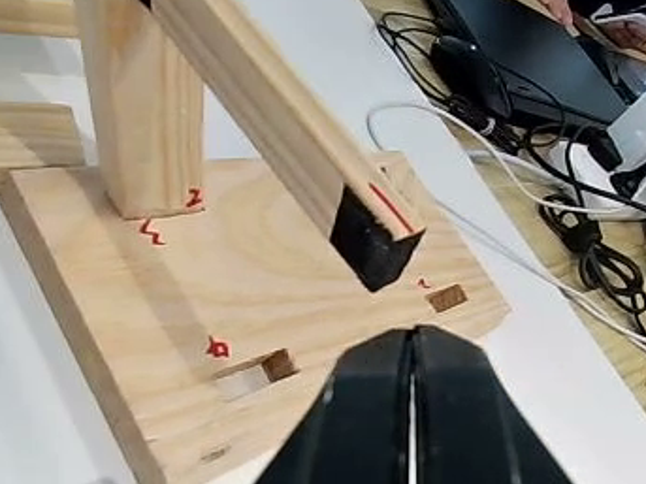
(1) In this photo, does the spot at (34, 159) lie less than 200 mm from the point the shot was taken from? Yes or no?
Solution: No.
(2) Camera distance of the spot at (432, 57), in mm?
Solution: It's about 596 mm away.
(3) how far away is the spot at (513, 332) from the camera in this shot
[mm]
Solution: 379 mm from the camera.
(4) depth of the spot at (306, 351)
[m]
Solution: Looks like 0.255 m.
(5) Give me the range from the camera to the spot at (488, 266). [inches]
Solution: Somewhere near 16.2 in.
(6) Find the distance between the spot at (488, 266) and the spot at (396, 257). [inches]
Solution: Somewhere around 11.6 in.
